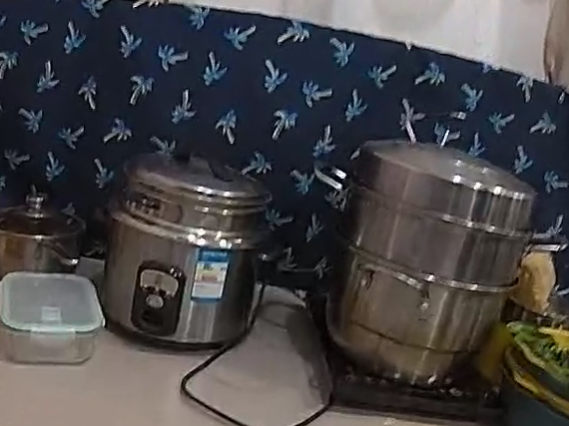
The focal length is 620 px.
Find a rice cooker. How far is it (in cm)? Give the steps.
Location: (186, 242)
Opposite edges: (108, 243), (260, 258)
Span in pixels = √((260 − 108)² + (258 − 243)²) = 153 px
Physical span ≈ 22.9 cm
Depth = focal length × physical span / span in pixels = 620 × 22.9 / 153 = 92.8 cm
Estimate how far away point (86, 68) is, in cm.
103.5
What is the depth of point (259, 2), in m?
1.10
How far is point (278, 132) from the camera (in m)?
1.09
